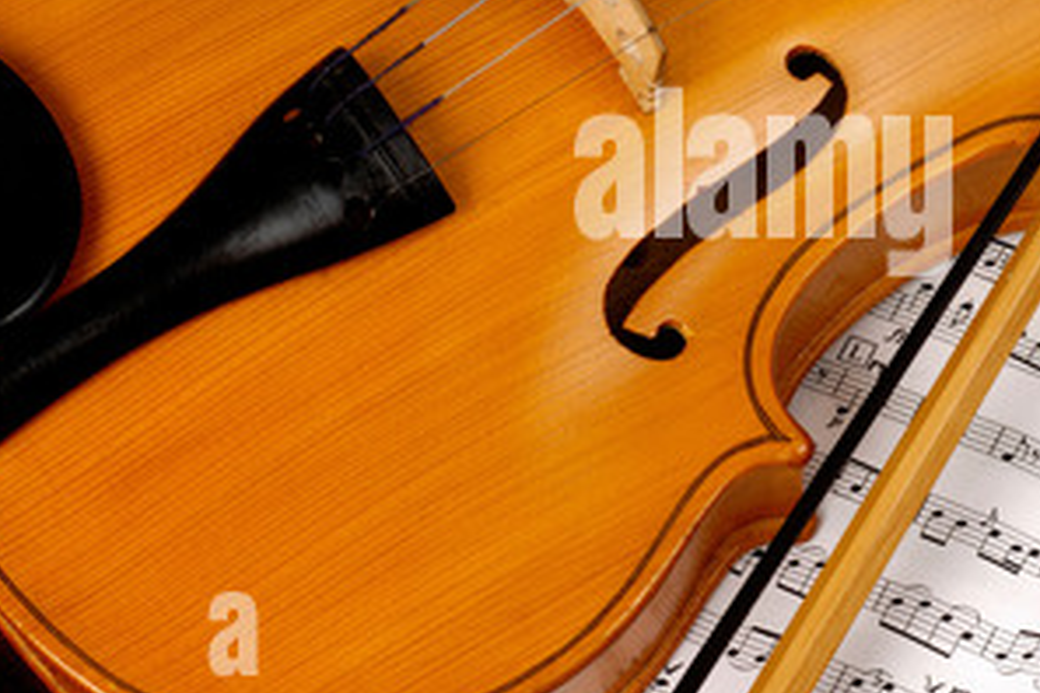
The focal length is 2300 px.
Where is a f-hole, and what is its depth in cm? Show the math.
Location: (719, 211)
Edges: (614, 334), (838, 71)
Apparent size = sqrt((838 - 614)^2 + (334 - 71)^2) = 345 px
Actual size: about 6.2 cm
Distance from the camera = focal length * actual size / apparent size = 2300 * 6.2 / 345 = 41.3 cm
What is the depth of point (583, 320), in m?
0.401
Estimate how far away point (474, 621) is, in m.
0.384
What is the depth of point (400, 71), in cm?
41.8
